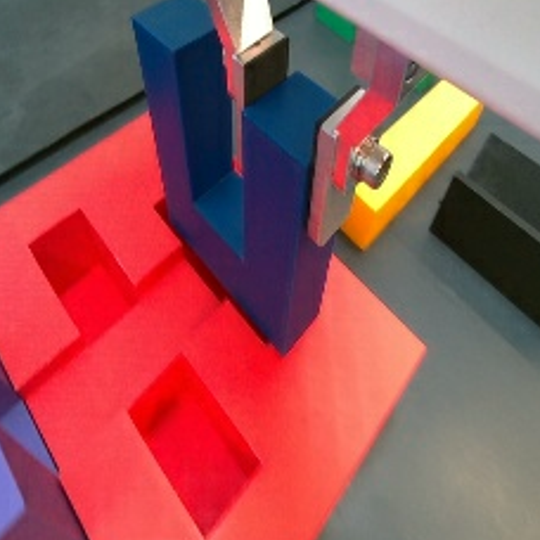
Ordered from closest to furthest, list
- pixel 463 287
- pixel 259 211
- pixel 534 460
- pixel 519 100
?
pixel 519 100
pixel 259 211
pixel 534 460
pixel 463 287

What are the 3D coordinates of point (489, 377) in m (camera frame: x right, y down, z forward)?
(0.153, 0.057, 0.260)

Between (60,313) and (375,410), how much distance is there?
0.561ft

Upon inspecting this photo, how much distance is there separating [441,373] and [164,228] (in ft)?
0.66

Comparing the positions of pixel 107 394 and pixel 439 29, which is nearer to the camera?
pixel 439 29

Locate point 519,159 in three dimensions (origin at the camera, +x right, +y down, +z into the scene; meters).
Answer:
(0.215, -0.071, 0.316)

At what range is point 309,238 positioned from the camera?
0.15 metres

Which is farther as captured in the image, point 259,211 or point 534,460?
point 534,460

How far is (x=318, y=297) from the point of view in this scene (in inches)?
7.63

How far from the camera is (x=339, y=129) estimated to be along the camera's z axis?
0.365 feet

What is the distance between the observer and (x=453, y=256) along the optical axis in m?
0.31

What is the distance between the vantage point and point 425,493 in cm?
22.2

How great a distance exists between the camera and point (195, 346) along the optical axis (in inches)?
7.76

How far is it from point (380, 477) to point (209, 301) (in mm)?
130

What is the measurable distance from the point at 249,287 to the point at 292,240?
51 mm

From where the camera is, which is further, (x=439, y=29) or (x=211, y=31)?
(x=211, y=31)

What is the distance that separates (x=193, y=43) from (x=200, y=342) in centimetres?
11.0

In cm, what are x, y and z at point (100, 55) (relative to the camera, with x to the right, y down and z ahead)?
(-16.0, -15.2, 34.3)

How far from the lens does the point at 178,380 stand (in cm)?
21.8

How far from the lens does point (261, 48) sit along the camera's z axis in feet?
0.43

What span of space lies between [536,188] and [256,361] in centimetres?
27.4

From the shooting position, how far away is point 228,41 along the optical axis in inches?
5.06

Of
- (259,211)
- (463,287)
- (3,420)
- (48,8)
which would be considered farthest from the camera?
(48,8)
